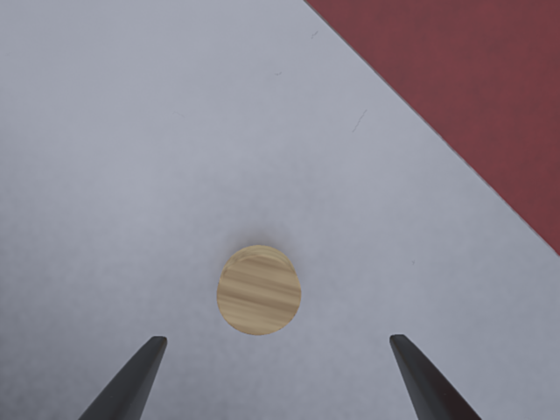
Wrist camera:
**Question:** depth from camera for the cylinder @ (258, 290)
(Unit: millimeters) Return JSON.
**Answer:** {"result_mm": 205}

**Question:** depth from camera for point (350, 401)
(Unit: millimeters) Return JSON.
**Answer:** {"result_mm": 249}

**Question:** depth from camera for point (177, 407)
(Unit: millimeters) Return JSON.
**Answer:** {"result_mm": 239}

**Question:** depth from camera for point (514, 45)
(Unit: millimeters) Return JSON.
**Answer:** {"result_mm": 873}

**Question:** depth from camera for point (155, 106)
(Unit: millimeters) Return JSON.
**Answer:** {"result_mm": 209}

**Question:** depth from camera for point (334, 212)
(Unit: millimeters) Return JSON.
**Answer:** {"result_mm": 227}

